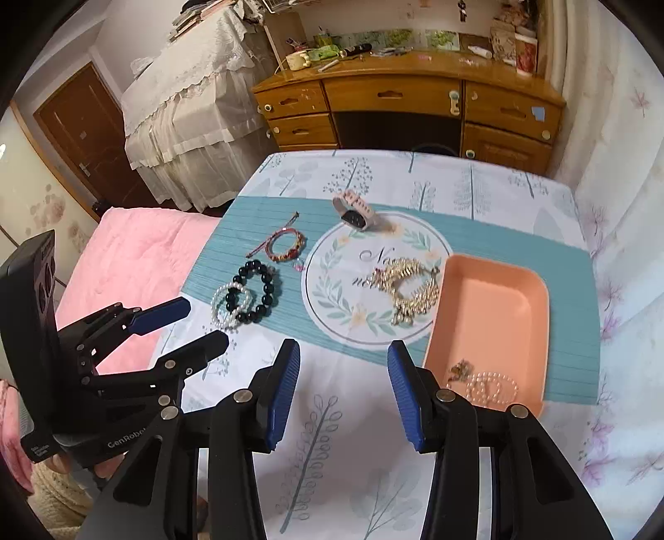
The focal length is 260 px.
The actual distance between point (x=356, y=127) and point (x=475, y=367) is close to 93.8 centimeters.
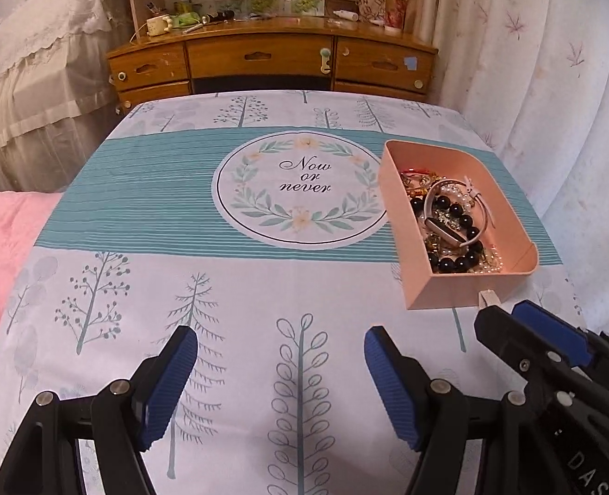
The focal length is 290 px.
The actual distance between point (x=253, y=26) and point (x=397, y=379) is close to 101.4 centimeters.
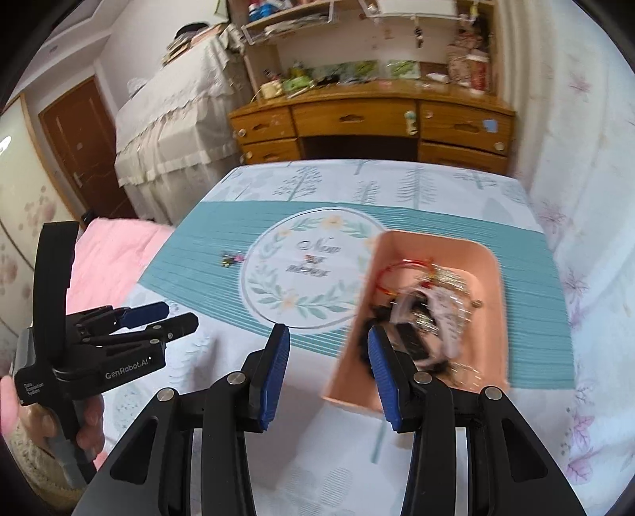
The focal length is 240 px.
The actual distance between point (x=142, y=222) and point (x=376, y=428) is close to 110.2 centimeters.
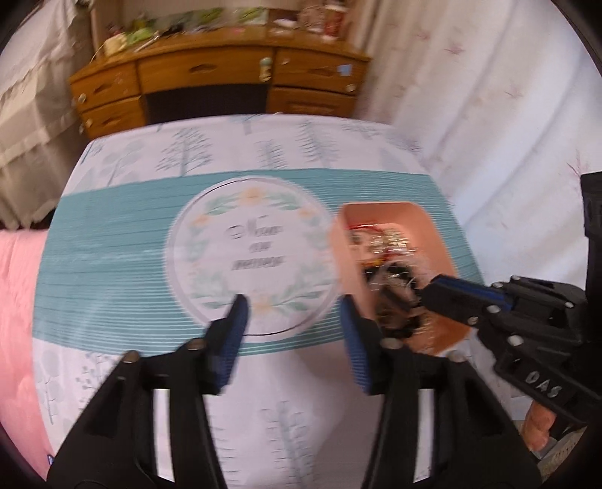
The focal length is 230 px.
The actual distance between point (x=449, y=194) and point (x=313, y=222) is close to 44.5 centimeters.
